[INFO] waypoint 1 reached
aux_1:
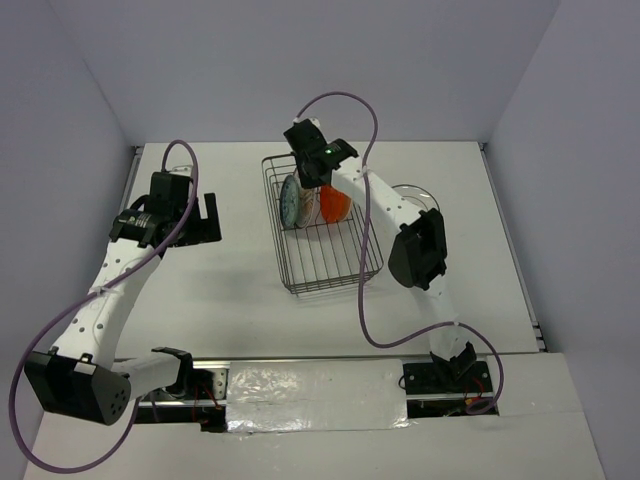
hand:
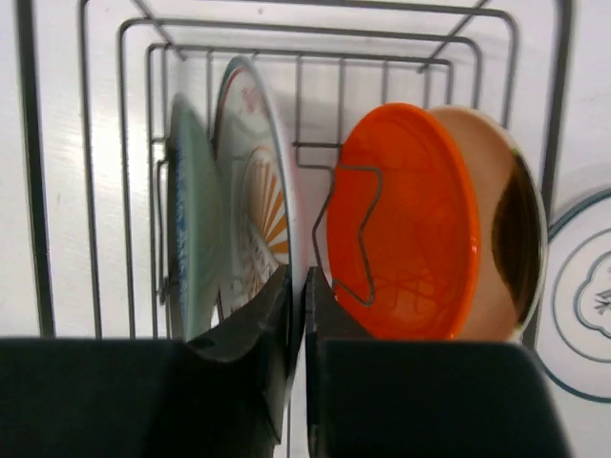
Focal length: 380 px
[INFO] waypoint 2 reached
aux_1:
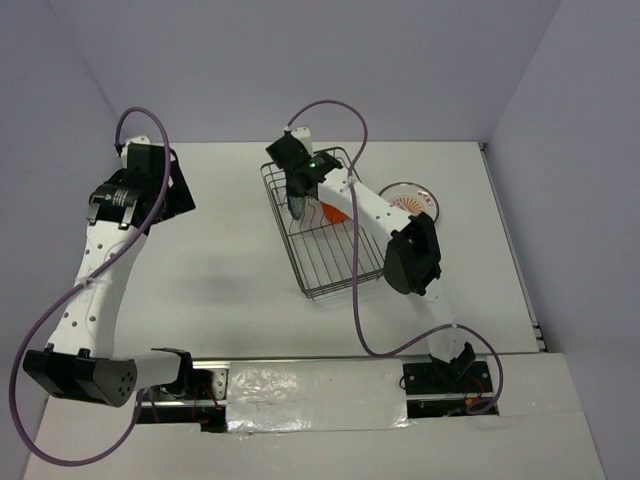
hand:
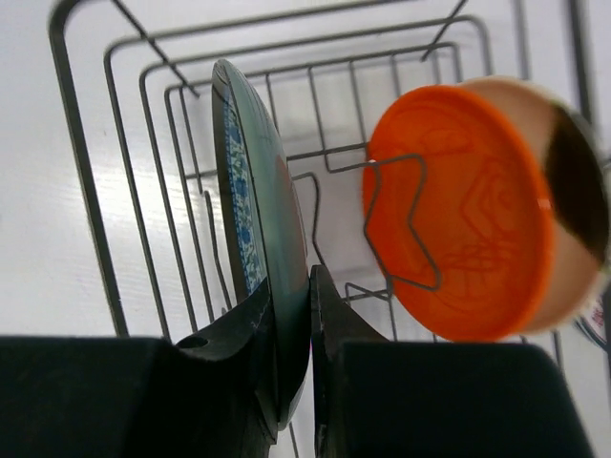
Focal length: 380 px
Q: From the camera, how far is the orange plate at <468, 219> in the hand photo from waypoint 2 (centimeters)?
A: 19.1 cm.
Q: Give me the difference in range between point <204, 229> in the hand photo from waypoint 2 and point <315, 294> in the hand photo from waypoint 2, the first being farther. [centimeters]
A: 17.3 cm.
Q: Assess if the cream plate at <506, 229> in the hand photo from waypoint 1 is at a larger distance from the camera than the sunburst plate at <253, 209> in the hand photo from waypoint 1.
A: No.
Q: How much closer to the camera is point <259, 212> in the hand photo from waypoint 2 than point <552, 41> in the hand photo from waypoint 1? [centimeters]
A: 16.3 cm.
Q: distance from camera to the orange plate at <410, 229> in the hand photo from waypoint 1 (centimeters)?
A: 19.5 cm.
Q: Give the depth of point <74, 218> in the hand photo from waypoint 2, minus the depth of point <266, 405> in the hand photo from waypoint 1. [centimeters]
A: 20.9 cm.
